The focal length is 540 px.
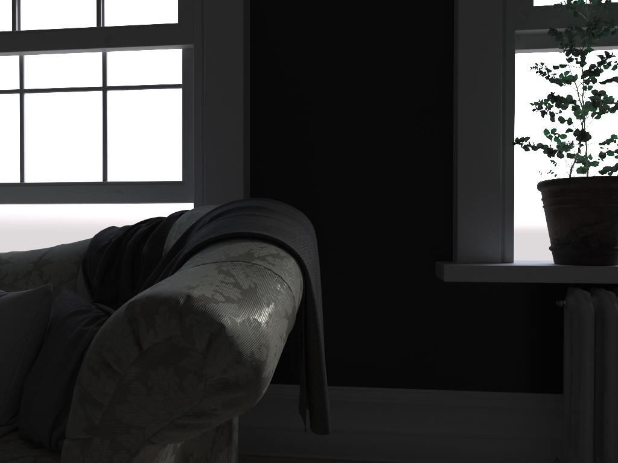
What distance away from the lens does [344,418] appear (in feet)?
8.09

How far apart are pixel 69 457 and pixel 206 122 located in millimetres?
1774

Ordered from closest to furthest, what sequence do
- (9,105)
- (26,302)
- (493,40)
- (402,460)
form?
(26,302) → (493,40) → (402,460) → (9,105)

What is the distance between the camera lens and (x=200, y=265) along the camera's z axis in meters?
1.05

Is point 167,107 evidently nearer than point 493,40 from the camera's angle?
No

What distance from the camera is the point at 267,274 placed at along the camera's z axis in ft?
3.32

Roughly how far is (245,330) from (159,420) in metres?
0.20

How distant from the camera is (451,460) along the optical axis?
239 cm

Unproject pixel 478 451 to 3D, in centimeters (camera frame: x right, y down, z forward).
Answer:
(75, 93, 237)

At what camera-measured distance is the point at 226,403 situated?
824 mm

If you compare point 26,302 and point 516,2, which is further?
point 516,2

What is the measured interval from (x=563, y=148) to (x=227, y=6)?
1.56 m

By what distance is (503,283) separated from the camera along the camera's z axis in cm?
239

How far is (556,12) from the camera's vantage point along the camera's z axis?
88.5 inches

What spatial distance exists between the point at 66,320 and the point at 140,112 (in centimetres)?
129

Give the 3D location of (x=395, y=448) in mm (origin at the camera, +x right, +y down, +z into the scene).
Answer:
(388, 932, 2417)

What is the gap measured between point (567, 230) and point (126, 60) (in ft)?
6.94

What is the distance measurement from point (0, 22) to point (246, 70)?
1.24 meters

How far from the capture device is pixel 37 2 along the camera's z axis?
2.55 meters

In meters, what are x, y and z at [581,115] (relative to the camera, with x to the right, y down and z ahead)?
(1.14, -0.53, 2.25)

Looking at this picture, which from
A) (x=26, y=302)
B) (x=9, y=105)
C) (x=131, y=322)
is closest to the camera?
(x=131, y=322)

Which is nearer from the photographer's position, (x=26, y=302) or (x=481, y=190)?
(x=26, y=302)

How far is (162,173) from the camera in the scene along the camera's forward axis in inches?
100
